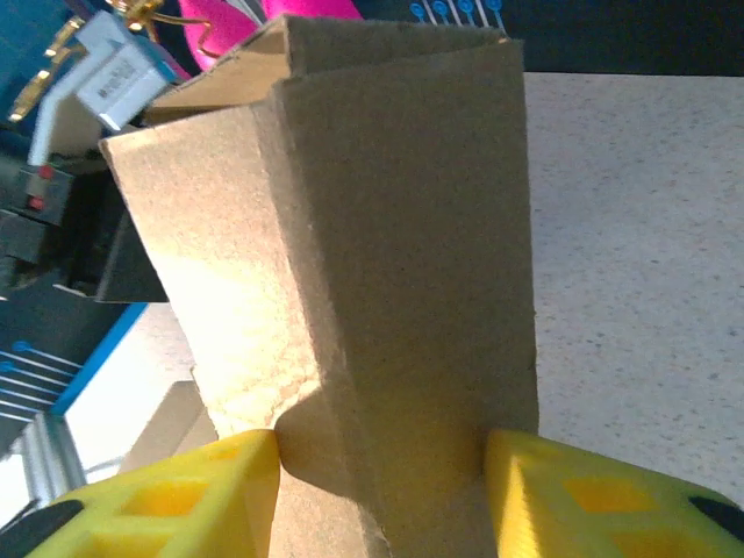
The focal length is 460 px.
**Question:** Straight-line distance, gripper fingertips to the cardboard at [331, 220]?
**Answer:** My estimate: 0.052 m.

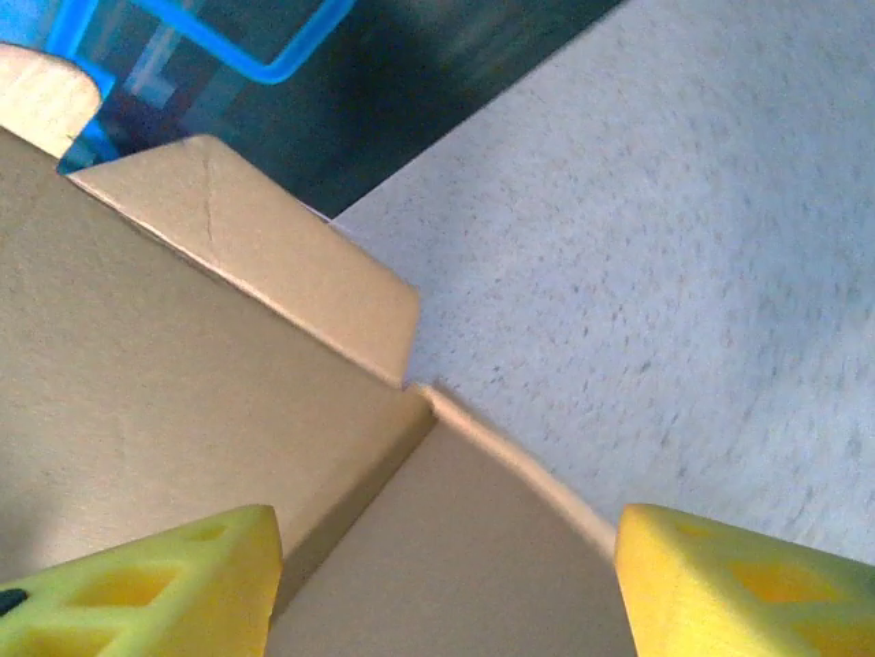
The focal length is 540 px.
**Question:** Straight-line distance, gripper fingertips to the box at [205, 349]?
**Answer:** My estimate: 0.134 m.

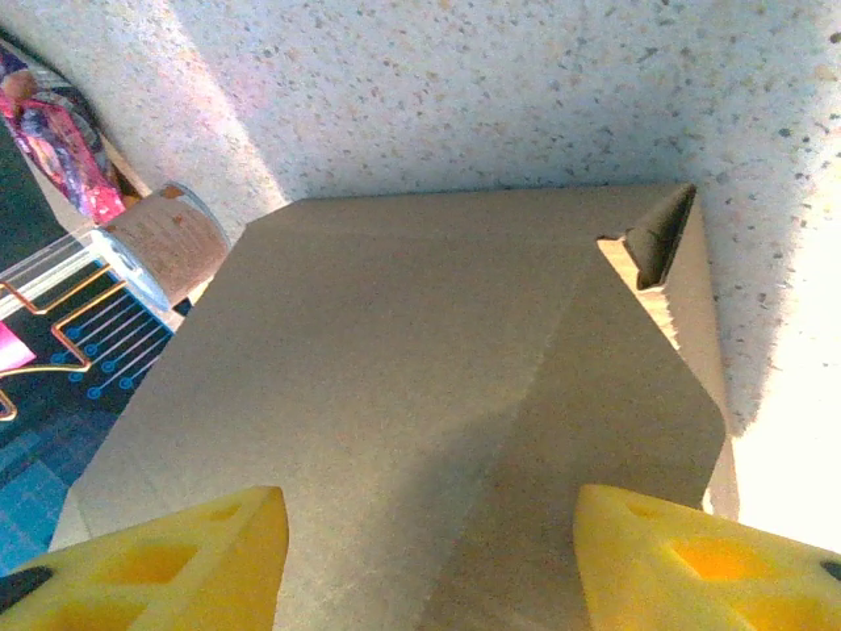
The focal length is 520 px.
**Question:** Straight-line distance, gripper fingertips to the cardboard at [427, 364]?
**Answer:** My estimate: 0.039 m.

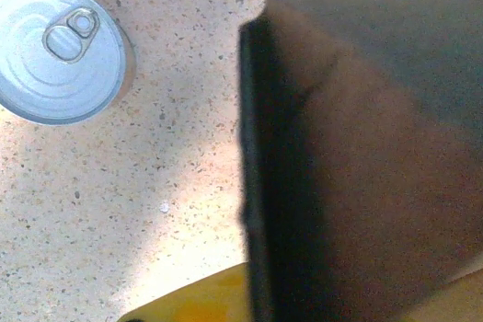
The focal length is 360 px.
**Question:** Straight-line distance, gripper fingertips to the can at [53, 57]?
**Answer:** My estimate: 0.171 m.

